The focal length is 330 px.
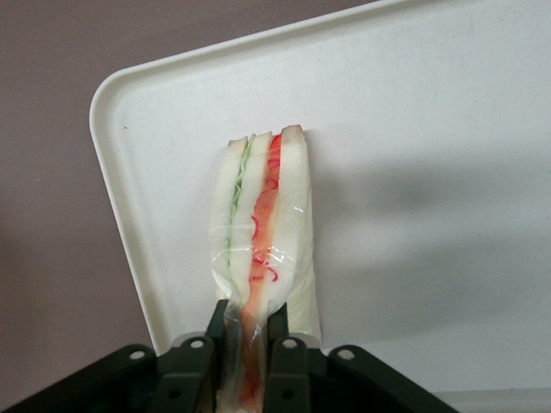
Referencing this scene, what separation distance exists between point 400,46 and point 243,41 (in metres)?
0.089

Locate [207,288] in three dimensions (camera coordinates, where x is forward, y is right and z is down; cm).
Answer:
(23.7, -5.0, 5.5)

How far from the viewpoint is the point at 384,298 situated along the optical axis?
0.218m

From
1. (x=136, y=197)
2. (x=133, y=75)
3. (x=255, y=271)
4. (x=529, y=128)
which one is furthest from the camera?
(x=136, y=197)

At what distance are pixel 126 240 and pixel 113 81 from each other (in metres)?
0.104

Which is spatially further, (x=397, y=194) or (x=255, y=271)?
(x=397, y=194)

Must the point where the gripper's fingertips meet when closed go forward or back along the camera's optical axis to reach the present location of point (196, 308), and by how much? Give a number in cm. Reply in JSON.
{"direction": "forward", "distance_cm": 7.9}

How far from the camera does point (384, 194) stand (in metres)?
0.204

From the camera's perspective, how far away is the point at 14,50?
224mm

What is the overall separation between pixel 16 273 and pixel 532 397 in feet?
1.256

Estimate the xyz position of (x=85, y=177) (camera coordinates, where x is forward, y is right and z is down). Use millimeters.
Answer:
(237, -137, -24)

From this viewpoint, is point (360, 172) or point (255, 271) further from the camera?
point (360, 172)

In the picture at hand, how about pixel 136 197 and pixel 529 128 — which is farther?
pixel 136 197

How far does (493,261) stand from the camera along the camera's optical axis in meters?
0.202

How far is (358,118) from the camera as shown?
197mm

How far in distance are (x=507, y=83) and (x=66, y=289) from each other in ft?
1.079

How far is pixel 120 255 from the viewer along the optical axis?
24.6 centimetres

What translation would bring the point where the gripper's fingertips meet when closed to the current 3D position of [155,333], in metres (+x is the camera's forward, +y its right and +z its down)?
(0.081, -0.078, 0.038)

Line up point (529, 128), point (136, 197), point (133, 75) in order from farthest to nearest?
point (136, 197) → point (133, 75) → point (529, 128)

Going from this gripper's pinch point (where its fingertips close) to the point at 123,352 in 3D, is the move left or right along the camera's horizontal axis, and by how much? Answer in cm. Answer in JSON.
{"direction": "left", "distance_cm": 3.9}

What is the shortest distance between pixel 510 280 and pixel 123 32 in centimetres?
28.6

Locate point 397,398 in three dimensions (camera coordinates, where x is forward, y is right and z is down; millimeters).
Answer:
(89, 32, 51)

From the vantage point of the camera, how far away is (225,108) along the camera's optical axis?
0.208 metres

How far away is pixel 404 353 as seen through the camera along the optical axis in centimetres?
22.5

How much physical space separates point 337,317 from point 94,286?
0.185 meters

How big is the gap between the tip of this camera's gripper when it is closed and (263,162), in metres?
0.078

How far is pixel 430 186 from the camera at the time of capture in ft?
0.653
